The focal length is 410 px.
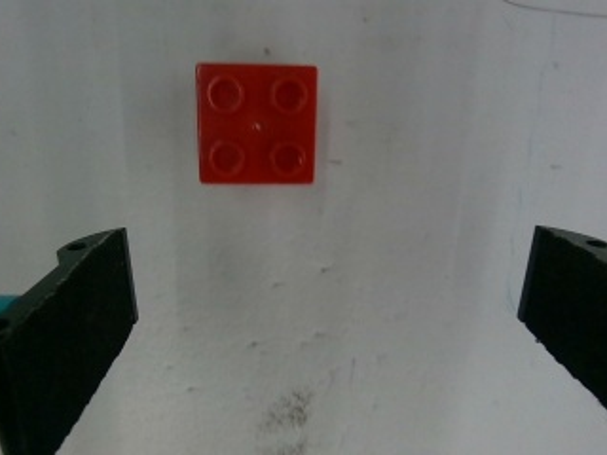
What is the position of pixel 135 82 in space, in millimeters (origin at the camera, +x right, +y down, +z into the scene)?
(-56, -48, 133)

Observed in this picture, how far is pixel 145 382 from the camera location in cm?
16.1

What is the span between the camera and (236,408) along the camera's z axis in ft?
0.558

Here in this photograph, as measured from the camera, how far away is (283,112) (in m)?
0.125

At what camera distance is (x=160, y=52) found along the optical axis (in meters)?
0.132

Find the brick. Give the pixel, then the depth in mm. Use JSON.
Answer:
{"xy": [258, 122], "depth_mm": 126}

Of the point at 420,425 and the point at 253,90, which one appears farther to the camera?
the point at 420,425

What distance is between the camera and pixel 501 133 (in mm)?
155

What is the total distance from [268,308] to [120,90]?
94mm

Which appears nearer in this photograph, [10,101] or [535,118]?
[10,101]

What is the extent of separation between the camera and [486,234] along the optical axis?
0.165 m

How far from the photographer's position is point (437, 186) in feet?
0.515

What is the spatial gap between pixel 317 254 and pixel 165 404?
0.288 ft

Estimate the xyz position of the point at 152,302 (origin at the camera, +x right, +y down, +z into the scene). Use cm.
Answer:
(-5.7, 2.8, 15.3)

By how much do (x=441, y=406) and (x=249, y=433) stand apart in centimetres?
8.4

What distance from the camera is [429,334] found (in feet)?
0.567

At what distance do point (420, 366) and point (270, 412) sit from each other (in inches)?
2.60

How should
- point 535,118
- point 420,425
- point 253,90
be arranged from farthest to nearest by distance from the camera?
point 420,425 > point 535,118 > point 253,90
